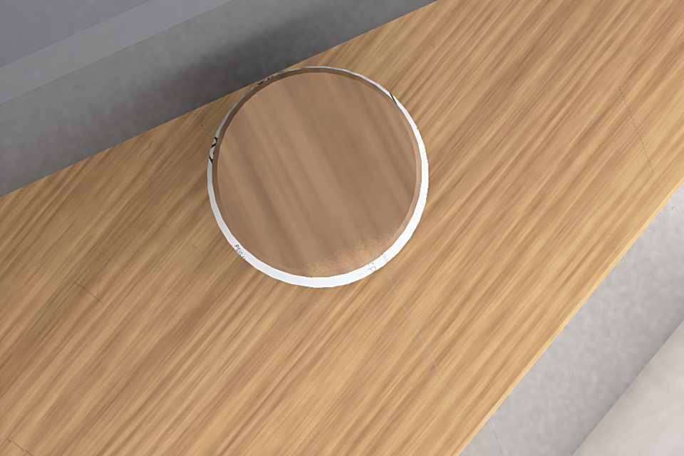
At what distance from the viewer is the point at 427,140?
623 millimetres

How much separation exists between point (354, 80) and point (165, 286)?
0.15 m

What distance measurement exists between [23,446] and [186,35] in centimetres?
22.2

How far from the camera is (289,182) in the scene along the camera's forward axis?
0.51m

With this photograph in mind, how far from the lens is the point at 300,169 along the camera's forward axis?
51.4 centimetres

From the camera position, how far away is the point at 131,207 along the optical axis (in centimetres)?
62.2

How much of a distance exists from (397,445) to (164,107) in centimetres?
16.6

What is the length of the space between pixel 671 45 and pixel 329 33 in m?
0.15

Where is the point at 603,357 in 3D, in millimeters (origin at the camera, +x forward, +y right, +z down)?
(1265, 218, 108)

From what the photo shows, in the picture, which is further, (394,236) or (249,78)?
(249,78)

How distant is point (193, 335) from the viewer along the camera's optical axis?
24.41 inches

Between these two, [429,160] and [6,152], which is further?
[429,160]

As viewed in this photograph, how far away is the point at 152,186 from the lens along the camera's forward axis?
623 mm

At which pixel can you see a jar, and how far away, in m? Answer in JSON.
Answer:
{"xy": [318, 176], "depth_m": 0.513}

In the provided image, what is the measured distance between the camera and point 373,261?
1.737ft

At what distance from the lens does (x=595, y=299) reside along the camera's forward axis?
1267mm

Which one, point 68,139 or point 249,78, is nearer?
point 68,139

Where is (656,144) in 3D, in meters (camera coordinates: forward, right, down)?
(0.623, 0.129, -0.034)
